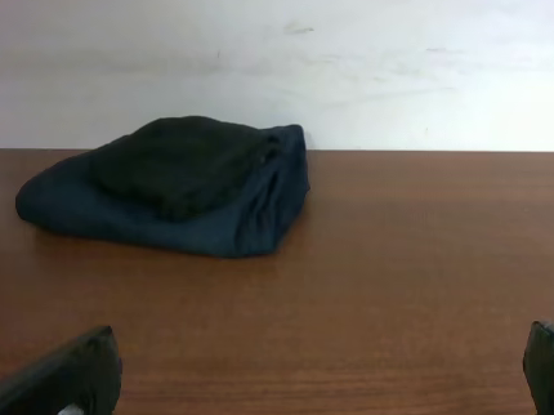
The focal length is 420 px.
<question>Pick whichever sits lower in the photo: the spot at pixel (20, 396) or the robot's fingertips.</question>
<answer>the spot at pixel (20, 396)</answer>
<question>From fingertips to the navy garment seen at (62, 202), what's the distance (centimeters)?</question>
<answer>roughly 40.7 centimetres</answer>
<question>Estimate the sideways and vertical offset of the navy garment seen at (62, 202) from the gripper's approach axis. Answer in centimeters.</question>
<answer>25.8 centimetres to the left; 11.2 centimetres down</answer>
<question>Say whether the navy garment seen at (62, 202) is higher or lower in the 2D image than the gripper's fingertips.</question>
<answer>higher</answer>
